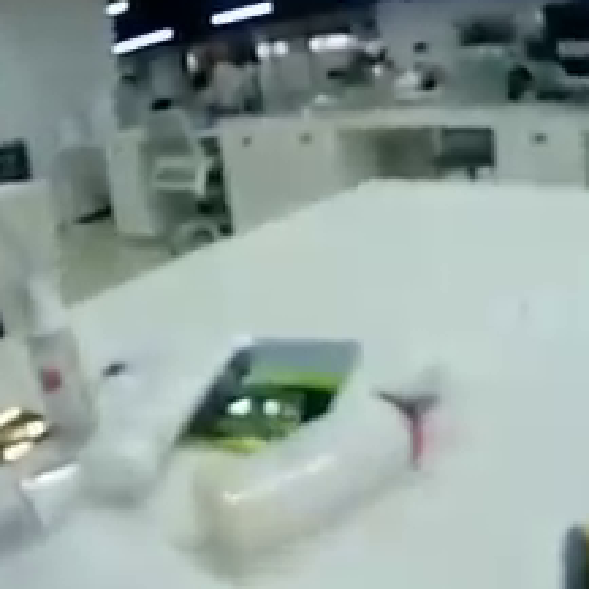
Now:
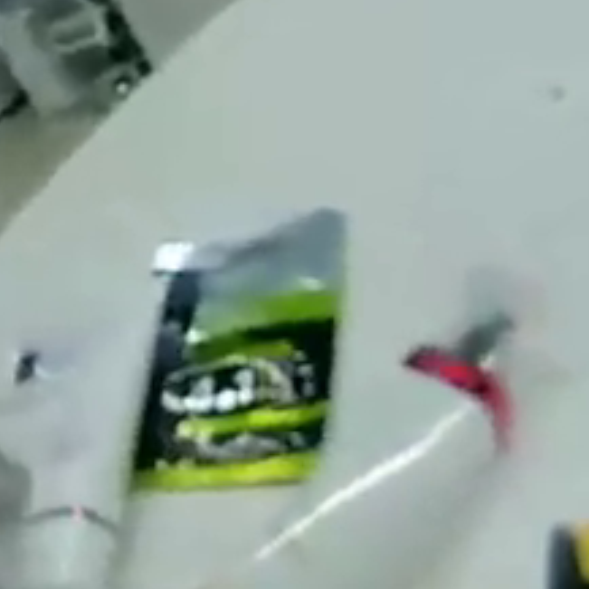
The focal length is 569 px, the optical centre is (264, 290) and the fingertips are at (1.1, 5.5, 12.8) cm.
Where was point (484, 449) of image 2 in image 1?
[402, 448]
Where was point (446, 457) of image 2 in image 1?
[380, 446]
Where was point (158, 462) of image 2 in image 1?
[199, 435]
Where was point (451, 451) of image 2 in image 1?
[384, 442]
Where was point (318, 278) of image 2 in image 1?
[334, 370]
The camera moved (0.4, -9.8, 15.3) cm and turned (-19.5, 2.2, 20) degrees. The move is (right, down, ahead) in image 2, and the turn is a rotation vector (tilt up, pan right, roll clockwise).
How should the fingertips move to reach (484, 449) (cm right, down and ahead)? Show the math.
Match in image 1: (402, 448)
Lens distortion: large, but it has little effect on this depth
Corrected for the turn = (402, 448) rotated by (19.5, -2.2, -20) degrees = (388, 203)
Disparity in y = 203 − 449 = -246 px
Pixels from centre = 203 − 290 = -87 px
Depth = (focal length × move down − pixels from centre × move ahead) ÷ disparity = (569 × (-9.8) − (-87) × 15.3) ÷ (-246) = (-5576.2 − (-1331.1)) ÷ (-246) = -4245.1 ÷ (-246) = 17.3 cm
Right of the camera ≈ 7.3 cm
Down from the camera ≈ 5.3 cm
Offset = (right, down, depth) − fingertips = (7.3, 5.3, 17.3) − (1.1, 5.5, 12.8) = (6.2, -0.2, 4.5) cm
Between the fingers? no
